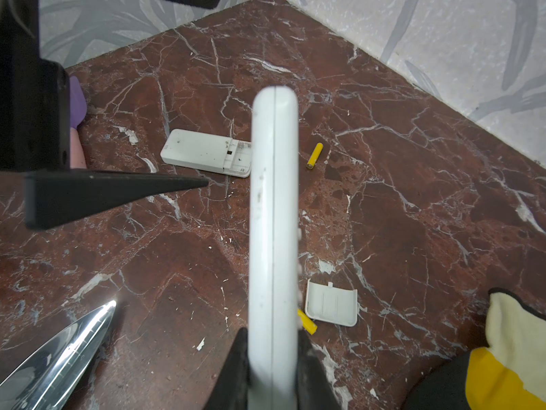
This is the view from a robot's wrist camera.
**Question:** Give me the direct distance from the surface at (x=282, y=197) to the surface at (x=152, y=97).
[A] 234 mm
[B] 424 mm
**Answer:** [B]

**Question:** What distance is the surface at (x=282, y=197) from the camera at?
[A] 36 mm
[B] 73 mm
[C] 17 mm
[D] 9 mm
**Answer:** [B]

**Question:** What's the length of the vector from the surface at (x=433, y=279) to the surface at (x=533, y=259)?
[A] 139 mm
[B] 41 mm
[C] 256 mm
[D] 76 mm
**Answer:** [A]

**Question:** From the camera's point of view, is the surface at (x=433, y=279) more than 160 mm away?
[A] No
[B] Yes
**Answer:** [B]

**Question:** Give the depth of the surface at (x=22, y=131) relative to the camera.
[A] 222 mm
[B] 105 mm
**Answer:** [B]

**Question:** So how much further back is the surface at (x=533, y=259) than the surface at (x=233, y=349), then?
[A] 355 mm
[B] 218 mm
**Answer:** [B]

